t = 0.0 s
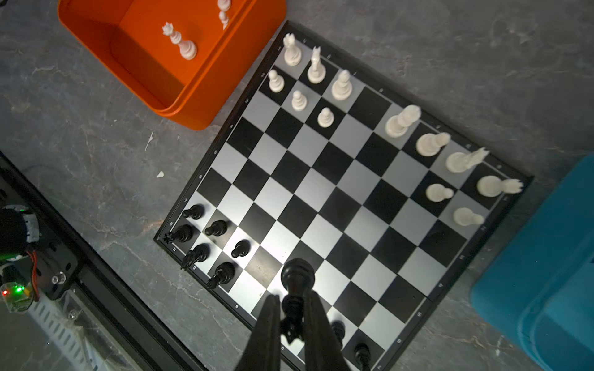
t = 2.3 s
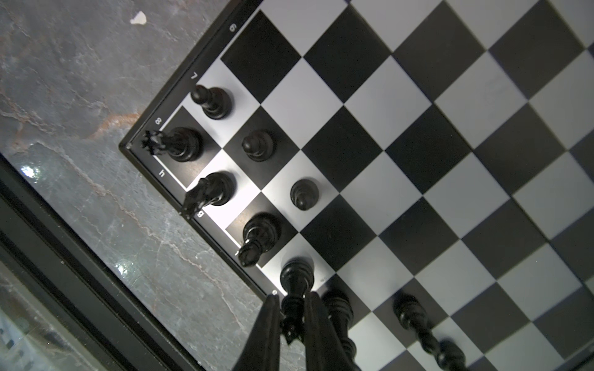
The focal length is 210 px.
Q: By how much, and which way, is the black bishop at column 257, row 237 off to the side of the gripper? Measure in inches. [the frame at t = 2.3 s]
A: 0.6 inches to the left.
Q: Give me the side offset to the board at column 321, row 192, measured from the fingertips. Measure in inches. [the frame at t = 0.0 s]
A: 1.4 inches to the right.
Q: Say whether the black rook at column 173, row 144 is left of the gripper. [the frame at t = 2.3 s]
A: Yep.
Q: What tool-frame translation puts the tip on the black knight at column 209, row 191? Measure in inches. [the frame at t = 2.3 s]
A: 1.5 inches to the left; 1.5 inches up; 1.1 inches forward.
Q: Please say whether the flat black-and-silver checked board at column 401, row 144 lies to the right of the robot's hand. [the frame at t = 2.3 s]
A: Yep.
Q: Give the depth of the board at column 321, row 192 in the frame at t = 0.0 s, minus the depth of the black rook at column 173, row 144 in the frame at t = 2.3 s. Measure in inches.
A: 4.4 inches.
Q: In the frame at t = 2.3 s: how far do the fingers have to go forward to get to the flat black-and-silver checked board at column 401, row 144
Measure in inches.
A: 1.8 inches.
